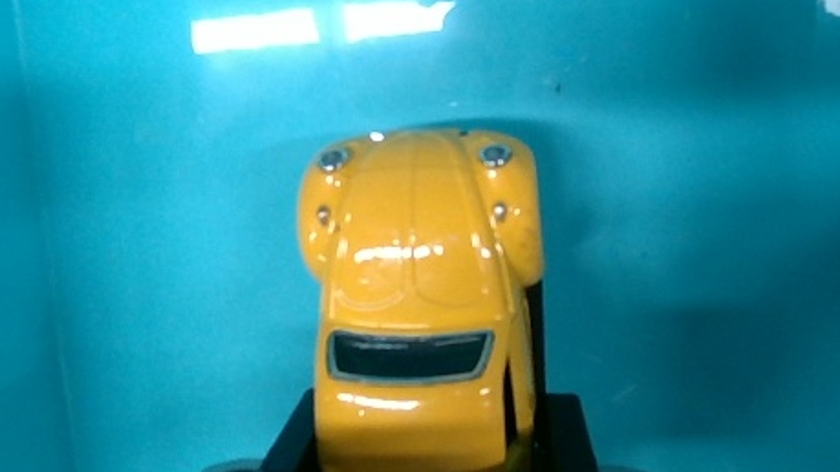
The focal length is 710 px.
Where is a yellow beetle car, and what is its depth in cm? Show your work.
Pixel: (420, 218)
Edges: (315, 382), (534, 364)
Apparent size = sqrt((534 - 315)**2 + (382 - 364)**2) = 220 px
Physical size ~ 4.1 cm
Distance = focal length * physical size / apparent size = 710 * 4.1 / 220 = 13.2 cm
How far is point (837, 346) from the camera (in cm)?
17.7
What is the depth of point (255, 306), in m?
0.18
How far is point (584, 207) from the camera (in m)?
0.17
